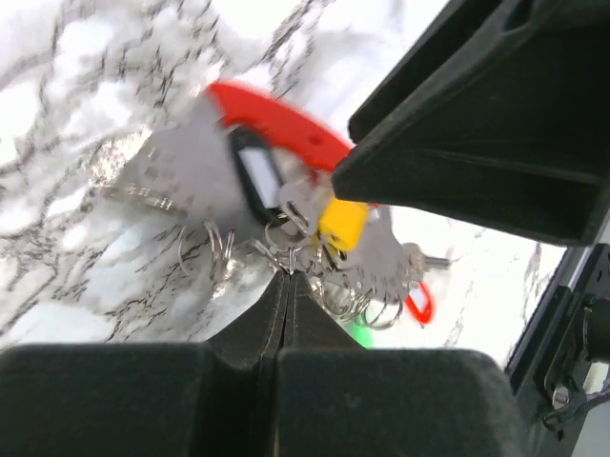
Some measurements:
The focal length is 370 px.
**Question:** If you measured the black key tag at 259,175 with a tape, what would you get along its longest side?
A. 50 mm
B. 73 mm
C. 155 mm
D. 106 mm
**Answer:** A.

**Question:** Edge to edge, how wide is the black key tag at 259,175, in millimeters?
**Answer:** 18 mm

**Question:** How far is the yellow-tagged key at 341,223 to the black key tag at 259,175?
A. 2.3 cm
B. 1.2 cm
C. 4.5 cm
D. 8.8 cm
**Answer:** C.

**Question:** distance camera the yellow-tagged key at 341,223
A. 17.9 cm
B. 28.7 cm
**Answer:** A.

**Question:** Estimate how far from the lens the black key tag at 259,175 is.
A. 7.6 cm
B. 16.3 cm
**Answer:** B.

